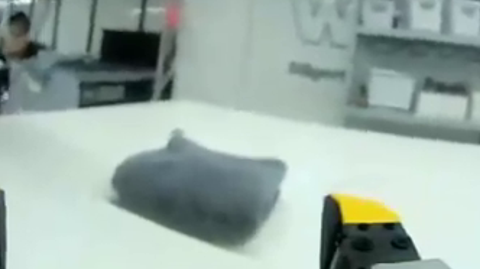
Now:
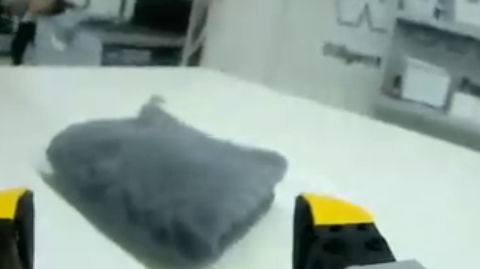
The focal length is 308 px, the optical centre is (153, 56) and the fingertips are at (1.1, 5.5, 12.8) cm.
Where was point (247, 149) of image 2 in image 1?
[257, 159]
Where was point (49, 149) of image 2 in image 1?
[114, 179]
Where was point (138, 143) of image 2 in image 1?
[181, 163]
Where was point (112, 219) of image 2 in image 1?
[186, 220]
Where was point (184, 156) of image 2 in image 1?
[215, 168]
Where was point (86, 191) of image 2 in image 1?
[156, 204]
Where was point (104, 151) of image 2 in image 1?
[162, 170]
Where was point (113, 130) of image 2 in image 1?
[158, 157]
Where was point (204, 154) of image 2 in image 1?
[228, 165]
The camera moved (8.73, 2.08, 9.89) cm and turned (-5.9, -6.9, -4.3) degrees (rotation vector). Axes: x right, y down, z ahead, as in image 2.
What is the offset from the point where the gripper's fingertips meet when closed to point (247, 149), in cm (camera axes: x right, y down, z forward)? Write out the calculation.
Same point in image 1: (257, 159)
Lens distortion: too large to triangulate
Depth by eye ≈ 30.8 cm
Right of the camera ≈ 10.1 cm
Down from the camera ≈ 10.0 cm
Offset = (right, down, depth) - fingertips = (10.1, 10.0, 30.8) - (1.1, 5.5, 12.8) = (9.0, 4.5, 18.0) cm
Would closing now pinch that exact spot? no
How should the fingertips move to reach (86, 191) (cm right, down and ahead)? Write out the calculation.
Same point in image 1: (156, 204)
Lens distortion: significant, but it mostly cancels in the depth
With the camera's turn undone = (156, 204) rotated by (5.9, 6.9, 4.3) degrees = (183, 169)
Disparity in x = 183 - 86 = 97 px
Pixels from centre = 183 - 153 = 30 px
Depth = (focal length * move right - pixels from centre * move ahead) / disparity = (308 * 8.73 - 30 * 9.89) / 97 = (2688.84 - 296.7) / 97 = 2392.14 / 97 = 24.7 cm
Right of the camera ≈ -5.9 cm
Down from the camera ≈ 11.8 cm
Offset = (right, down, depth) - fingertips = (-5.9, 11.8, 24.7) - (1.1, 5.5, 12.8) = (-7.0, 6.3, 11.9) cm
Would closing now pinch that exact spot? no
